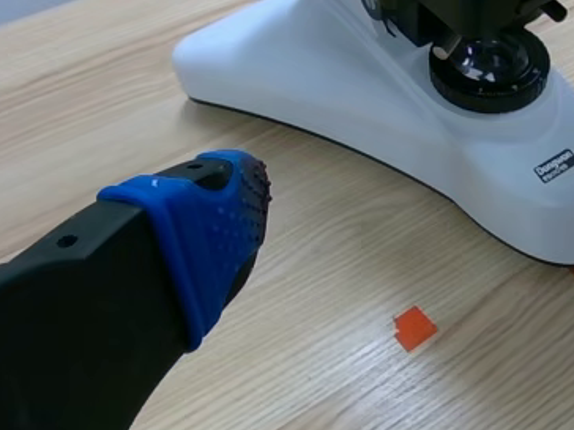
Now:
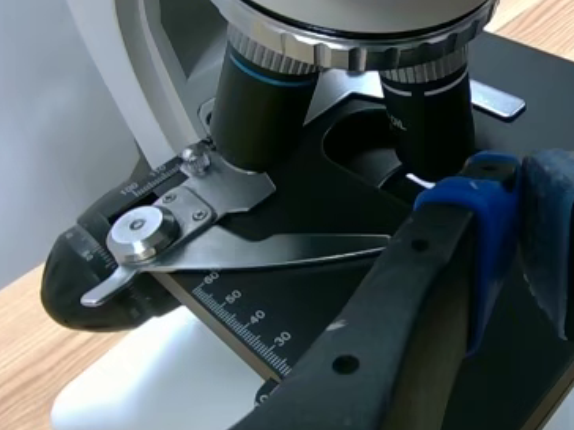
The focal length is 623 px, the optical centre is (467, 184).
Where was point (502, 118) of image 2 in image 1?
out of view
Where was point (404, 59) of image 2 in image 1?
out of view
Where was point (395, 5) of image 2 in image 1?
out of view
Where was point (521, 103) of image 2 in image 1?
out of view
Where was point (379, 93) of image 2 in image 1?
out of view
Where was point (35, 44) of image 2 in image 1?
out of view
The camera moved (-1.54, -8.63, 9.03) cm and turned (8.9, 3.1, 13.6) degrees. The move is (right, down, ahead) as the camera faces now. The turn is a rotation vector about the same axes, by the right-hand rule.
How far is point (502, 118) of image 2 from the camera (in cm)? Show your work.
Match in image 1: out of view, so can't triangulate
Estimated depth: about 19.4 cm
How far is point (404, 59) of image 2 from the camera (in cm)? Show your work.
Match in image 1: out of view, so can't triangulate
Estimated depth: about 13.1 cm
